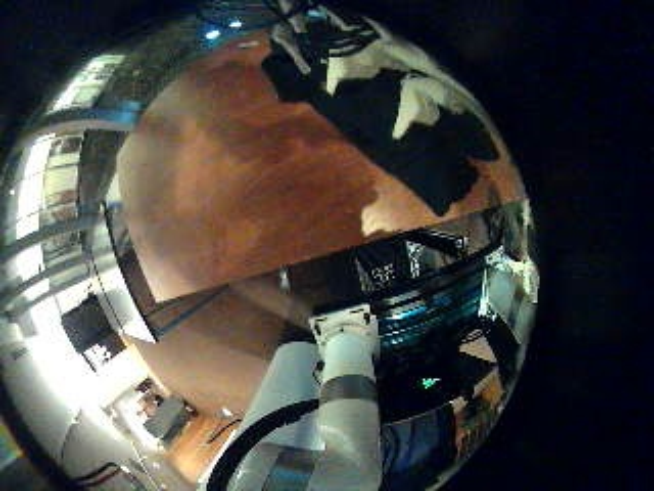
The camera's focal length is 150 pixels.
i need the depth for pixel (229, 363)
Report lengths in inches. 67.2 inches
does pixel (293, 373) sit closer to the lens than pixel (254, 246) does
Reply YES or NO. NO
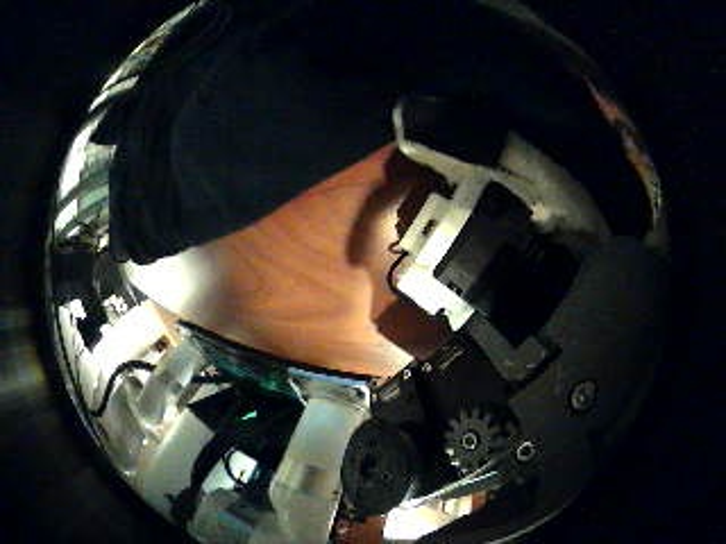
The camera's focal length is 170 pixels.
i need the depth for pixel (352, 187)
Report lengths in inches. 2.5 inches
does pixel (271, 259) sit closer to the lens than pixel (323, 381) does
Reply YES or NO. YES
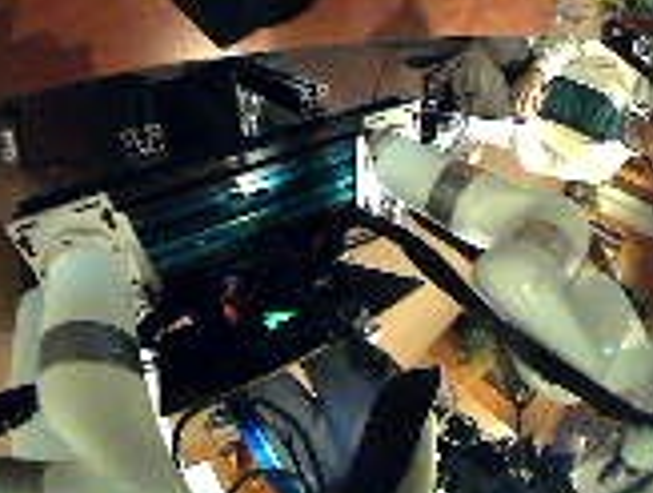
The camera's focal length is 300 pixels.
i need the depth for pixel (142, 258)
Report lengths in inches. 13.5 inches
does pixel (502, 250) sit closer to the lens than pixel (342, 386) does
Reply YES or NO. YES
